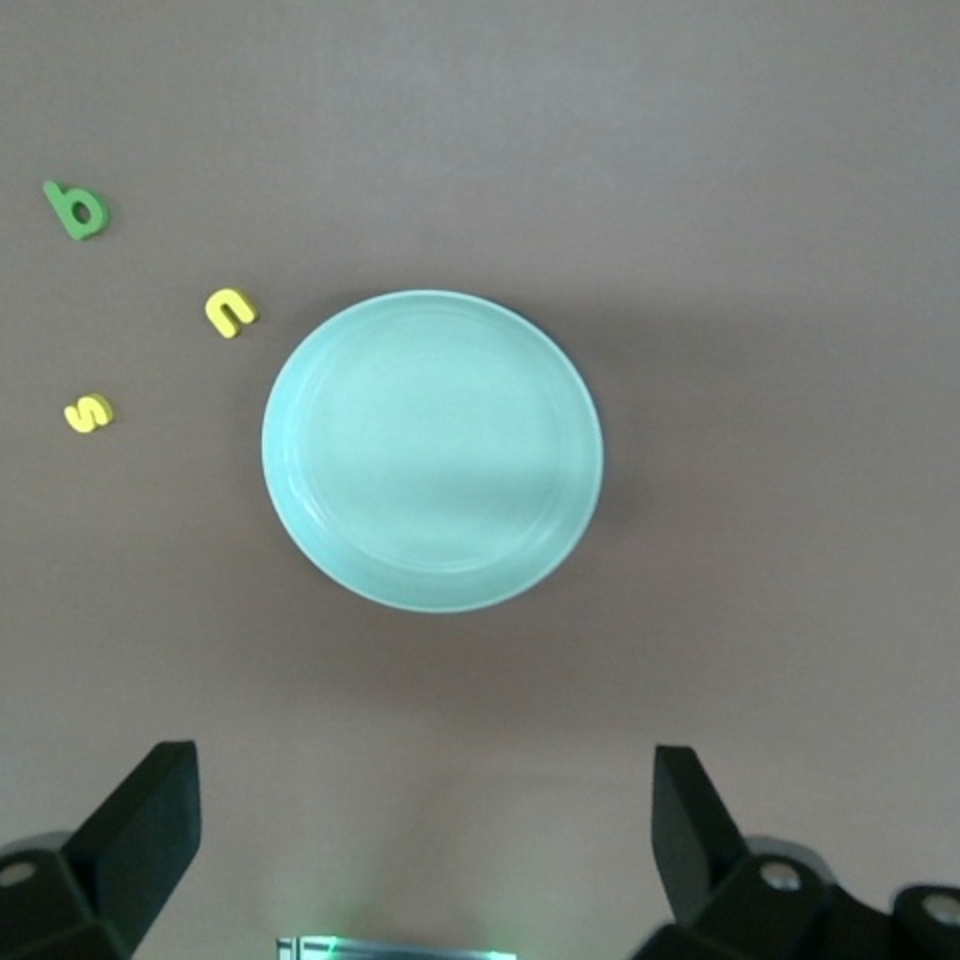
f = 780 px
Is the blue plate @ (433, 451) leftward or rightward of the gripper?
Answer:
left
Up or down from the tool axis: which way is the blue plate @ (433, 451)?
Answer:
up
